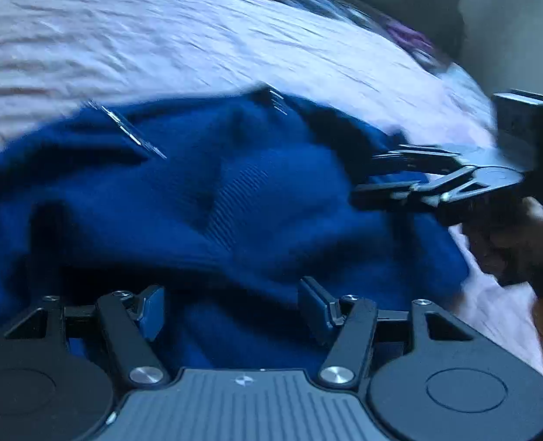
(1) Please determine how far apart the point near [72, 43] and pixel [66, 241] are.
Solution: 9.5 inches
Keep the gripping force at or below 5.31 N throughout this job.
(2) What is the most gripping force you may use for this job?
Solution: You may use at most 5.31 N of gripping force.
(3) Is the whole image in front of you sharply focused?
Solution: No, much of the scene is blurred, including the gripper on the right and the pale surface at the top.
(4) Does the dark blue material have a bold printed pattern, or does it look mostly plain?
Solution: It looks mostly plain, with folds and creases across it.
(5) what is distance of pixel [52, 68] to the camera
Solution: 8.7 inches
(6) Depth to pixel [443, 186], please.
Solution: 8.6 inches
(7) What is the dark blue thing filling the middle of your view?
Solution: A piece of crumpled fabric
